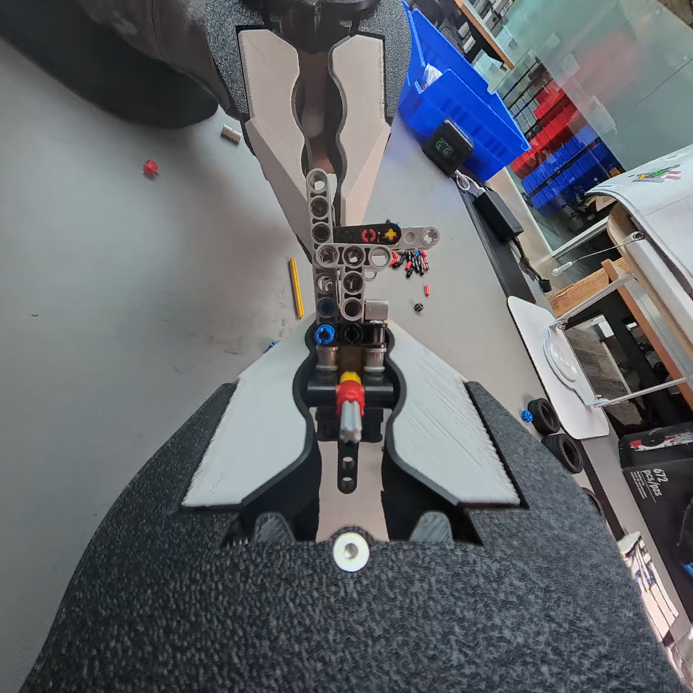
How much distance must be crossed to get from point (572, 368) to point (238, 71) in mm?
550

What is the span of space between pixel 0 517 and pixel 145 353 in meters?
0.082

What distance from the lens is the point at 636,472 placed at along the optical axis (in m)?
0.428

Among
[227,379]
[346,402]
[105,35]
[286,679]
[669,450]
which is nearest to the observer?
[286,679]

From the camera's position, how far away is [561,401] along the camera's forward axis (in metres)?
0.427

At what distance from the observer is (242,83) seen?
0.137m

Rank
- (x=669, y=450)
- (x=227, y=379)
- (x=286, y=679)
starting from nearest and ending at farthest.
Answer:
(x=286, y=679)
(x=227, y=379)
(x=669, y=450)

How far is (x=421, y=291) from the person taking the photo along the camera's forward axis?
0.358 meters

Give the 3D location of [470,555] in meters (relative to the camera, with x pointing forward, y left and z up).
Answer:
(0.050, -0.020, -0.034)

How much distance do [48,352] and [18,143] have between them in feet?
0.435

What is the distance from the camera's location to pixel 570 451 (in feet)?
1.145

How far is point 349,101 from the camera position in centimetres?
14.2

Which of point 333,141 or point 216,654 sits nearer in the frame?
point 216,654

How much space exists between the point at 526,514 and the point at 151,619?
0.065 m

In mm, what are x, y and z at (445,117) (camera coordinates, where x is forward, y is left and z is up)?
(563, -179, 411)

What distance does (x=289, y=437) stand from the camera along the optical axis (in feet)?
0.252

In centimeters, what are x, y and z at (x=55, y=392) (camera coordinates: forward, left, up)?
(14.4, 13.1, -2.1)

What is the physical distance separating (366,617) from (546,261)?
4.153 meters

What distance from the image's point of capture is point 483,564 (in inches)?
1.93

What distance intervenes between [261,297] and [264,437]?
17.0cm

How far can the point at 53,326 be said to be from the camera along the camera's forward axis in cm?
15.5

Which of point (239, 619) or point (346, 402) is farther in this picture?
point (346, 402)

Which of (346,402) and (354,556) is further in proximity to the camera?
(346,402)
